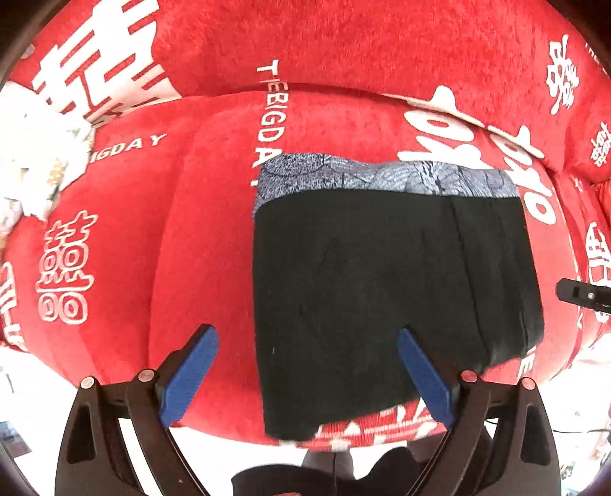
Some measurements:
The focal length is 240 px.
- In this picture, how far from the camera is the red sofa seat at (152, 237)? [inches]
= 10.0
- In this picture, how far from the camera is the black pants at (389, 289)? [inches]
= 5.9
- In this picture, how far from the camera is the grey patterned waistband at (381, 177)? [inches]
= 6.3
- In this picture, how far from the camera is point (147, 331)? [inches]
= 8.9
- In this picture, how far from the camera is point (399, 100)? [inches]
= 11.8
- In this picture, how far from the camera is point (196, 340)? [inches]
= 3.8
